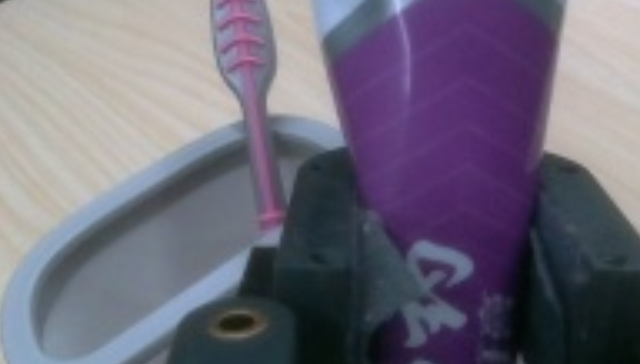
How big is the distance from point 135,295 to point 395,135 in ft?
0.327

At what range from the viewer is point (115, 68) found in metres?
0.393

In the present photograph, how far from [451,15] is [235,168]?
0.310 ft

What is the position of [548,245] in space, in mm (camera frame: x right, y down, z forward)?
(26, 7, 81)

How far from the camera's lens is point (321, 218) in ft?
0.267

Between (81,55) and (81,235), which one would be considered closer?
(81,235)

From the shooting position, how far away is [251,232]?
6.78 inches

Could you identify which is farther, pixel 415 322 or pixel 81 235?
pixel 81 235

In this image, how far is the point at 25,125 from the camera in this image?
0.373 metres

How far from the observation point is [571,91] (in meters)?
0.317

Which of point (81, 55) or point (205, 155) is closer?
point (205, 155)

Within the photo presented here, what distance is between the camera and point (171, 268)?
167mm

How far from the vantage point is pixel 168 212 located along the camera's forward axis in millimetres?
162

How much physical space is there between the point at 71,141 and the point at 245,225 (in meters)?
0.213

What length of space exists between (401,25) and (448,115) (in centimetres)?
1.1

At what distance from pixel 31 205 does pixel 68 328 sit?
0.658 feet

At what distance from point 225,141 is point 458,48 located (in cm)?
9.1

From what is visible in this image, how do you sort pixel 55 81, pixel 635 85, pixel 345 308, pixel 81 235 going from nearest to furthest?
pixel 345 308 → pixel 81 235 → pixel 635 85 → pixel 55 81

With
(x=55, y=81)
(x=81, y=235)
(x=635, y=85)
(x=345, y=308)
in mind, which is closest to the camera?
(x=345, y=308)

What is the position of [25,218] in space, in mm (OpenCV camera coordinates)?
(-128, 16, 326)

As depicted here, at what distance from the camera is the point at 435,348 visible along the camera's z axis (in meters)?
0.082

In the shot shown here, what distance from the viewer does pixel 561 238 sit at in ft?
0.254

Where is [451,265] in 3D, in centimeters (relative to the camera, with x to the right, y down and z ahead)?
(1.5, 0.9, 8.1)
